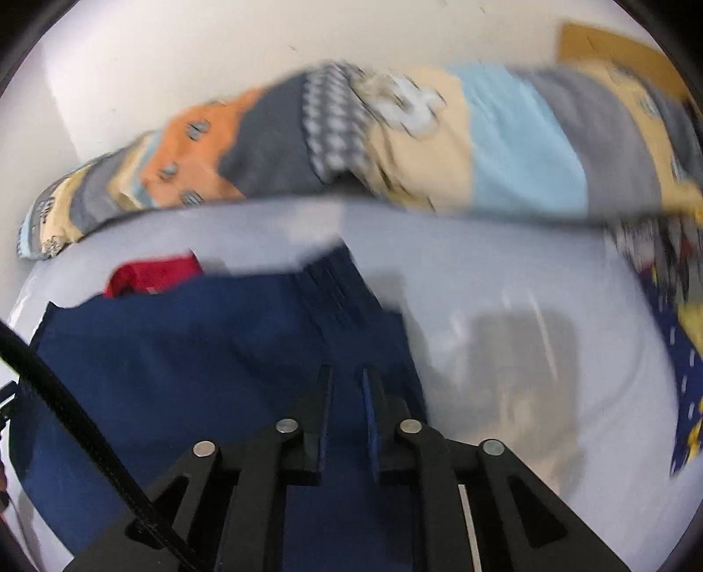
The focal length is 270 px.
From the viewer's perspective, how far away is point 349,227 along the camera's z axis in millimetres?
260

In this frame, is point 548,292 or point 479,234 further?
point 479,234

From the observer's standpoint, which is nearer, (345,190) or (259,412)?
(259,412)

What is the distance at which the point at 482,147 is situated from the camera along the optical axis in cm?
21.4

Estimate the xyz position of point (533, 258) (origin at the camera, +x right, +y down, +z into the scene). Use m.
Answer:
(0.171, -0.039, 0.202)

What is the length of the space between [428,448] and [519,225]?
26.4cm

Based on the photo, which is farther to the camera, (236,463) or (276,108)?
(276,108)

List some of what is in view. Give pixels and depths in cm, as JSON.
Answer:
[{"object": "jacket", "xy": [197, 352], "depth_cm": 16.2}]

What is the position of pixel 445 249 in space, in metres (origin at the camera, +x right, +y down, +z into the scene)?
(0.086, -0.046, 0.222)

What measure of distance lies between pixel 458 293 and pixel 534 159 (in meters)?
0.179

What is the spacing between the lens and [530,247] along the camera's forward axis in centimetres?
21.2

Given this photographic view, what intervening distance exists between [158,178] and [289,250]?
257 millimetres

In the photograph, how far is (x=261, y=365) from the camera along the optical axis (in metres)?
0.159

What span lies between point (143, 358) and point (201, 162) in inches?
9.81

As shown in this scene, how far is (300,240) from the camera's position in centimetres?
25.8

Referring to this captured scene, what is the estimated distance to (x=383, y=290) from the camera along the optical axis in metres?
0.198

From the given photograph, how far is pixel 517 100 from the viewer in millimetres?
209

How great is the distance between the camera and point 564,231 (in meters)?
0.226
